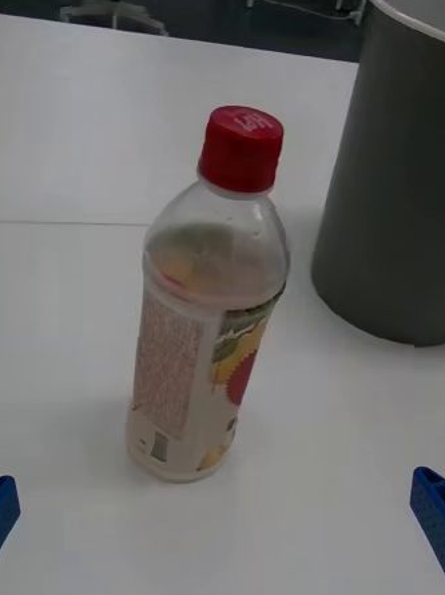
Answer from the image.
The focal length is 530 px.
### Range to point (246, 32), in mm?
around 4001 millimetres

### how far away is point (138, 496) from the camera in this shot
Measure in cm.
around 30.3 centimetres

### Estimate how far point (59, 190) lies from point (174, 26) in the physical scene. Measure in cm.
around 371.3 centimetres

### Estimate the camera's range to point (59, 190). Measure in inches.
around 21.0 inches

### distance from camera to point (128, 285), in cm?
around 44.5 centimetres

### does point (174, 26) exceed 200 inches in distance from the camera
no

